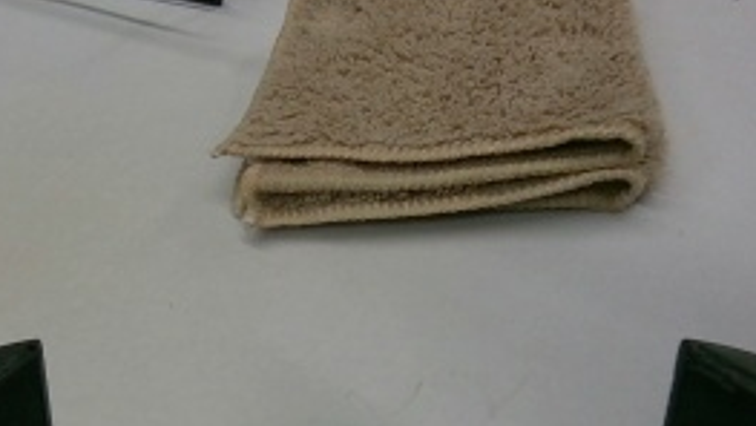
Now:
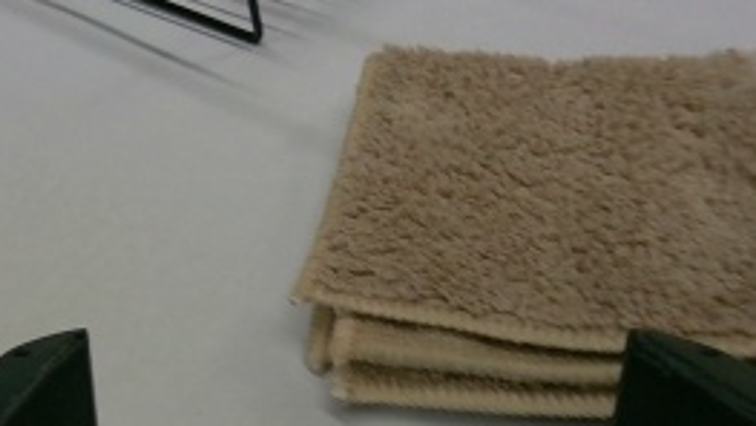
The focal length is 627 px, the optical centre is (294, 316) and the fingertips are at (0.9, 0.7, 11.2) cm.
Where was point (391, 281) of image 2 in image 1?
[291, 133]
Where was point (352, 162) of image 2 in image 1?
[273, 63]
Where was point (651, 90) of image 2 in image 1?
out of view
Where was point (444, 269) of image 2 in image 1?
[331, 118]
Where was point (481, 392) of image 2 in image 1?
[359, 206]
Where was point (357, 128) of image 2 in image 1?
[282, 41]
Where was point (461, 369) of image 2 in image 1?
[340, 187]
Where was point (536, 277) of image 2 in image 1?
[407, 119]
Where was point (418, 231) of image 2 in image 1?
[315, 98]
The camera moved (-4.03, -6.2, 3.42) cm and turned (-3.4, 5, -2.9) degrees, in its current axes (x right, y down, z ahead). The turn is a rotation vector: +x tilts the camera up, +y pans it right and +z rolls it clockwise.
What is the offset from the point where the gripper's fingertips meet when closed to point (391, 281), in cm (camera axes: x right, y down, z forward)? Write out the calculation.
In image 1: (291, 133)
Lens distortion: small
Corrected for the turn = (291, 133) rotated by (3.4, -5, 2.9) degrees = (246, 90)
Parallax in y = 90 - 281 = -191 px
Pixels from centre = 90 - 316 = -226 px
Depth = (focal length · move down - pixels from centre · move ahead) / parallax = (627 · (-6.2) - (-226) · 3.42) / (-191) = (-3887.4 - (-772.92)) / (-191) = -3114.48 / (-191) = 16.3 cm
Right of the camera = (x - centre x) · depth / focal length = (391 - 294) · 16.3 / 627 = 2.5 cm
Down from the camera = (y - centre y) · depth / focal length = (281 - 316) · 16.3 / 627 = -0.9 cm
Offset = (right, down, depth) - fingertips = (2.5, -0.9, 16.3) - (0.9, 0.7, 11.2) = (1.6, -1.6, 5.1) cm
If I closed now, would that point be between the fingertips? no
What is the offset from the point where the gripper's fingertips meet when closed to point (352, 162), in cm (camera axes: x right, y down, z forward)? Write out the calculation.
In image 1: (273, 63)
Lens distortion: small
Corrected for the turn = (273, 63) rotated by (3.4, -5, 2.9) degrees = (231, 15)
Parallax in y = 15 - 162 = -147 px
Pixels from centre = 15 - 316 = -301 px
Depth = (focal length · move down - pixels from centre · move ahead) / parallax = (627 · (-6.2) - (-301) · 3.42) / (-147) = (-3887.4 - (-1029.42)) / (-147) = -2857.98 / (-147) = 19.4 cm
Right of the camera = (x - centre x) · depth / focal length = (352 - 294) · 19.4 / 627 = 1.8 cm
Down from the camera = (y - centre y) · depth / focal length = (162 - 316) · 19.4 / 627 = -4.8 cm
Offset = (right, down, depth) - fingertips = (1.8, -4.8, 19.4) - (0.9, 0.7, 11.2) = (0.9, -5.5, 8.2) cm
If I closed now, would that point be between the fingertips? no
